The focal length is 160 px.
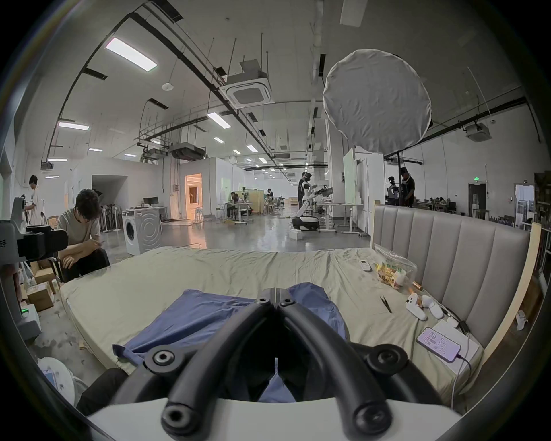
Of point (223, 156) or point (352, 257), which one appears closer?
point (352, 257)

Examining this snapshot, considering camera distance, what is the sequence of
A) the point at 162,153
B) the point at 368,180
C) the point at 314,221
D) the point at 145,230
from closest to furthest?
the point at 145,230, the point at 368,180, the point at 314,221, the point at 162,153

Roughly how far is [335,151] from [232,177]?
16.589ft

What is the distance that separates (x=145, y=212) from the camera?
2275 millimetres

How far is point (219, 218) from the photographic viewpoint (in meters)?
7.112

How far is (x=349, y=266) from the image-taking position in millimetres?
889

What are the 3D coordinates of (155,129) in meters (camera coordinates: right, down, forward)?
(-5.838, -4.414, 5.699)

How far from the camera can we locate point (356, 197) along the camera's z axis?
11.945 feet

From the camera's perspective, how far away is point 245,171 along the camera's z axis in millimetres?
7980

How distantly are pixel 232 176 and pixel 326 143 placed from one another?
15.966 feet

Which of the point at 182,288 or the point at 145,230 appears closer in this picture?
the point at 182,288

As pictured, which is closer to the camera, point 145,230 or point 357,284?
point 357,284

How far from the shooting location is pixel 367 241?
9.683 feet

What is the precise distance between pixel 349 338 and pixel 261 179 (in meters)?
7.895

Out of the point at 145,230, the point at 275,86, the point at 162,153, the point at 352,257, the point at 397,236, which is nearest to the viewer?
the point at 397,236

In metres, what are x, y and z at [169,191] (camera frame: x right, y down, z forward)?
(-5.111, -1.378, 6.681)

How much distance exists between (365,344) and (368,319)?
0.120m

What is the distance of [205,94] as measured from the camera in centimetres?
457.9

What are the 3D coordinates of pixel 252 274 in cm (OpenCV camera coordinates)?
(-12.7, 29.5, 86.5)

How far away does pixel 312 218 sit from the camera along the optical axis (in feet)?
14.074

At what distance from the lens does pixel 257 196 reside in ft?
24.618

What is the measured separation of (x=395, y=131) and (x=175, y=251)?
6.710 feet

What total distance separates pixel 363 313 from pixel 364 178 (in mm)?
3749
